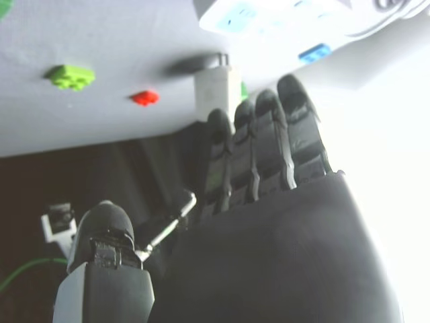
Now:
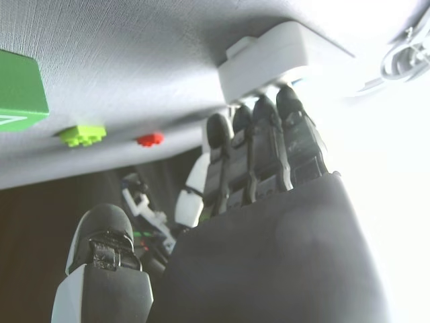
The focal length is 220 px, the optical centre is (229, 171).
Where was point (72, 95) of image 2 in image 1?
[51, 14]
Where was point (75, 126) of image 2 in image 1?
[63, 65]
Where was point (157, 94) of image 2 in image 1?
[138, 23]
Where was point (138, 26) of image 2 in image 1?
out of view
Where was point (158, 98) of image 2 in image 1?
[140, 30]
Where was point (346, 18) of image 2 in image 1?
out of view
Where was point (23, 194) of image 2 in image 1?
[30, 162]
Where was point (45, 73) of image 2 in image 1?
out of view
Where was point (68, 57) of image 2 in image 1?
out of view
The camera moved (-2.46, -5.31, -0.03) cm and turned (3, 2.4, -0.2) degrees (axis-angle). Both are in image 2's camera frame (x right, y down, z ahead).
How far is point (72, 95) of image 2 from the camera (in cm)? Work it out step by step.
In image 1: (51, 14)
Lens distortion: too large to triangulate
Estimated depth ≈ 15.8 cm
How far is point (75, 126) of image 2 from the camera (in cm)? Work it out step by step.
In image 1: (63, 65)
Lens distortion: small
Without the rotation = (63, 65) rotated by (-3, -2.4, 0.2) degrees = (53, 75)
Shift in y = 75 - 126 = -51 px
Pixels from centre = 75 - 171 = -96 px
Depth = (focal length * move down - pixels from centre * move ahead) / shift = (220 * (-5.31) - (-96) * (-0.03)) / (-51) = (-1168.2 - 2.88) / (-51) = -1171.08 / (-51) = 23.0 cm
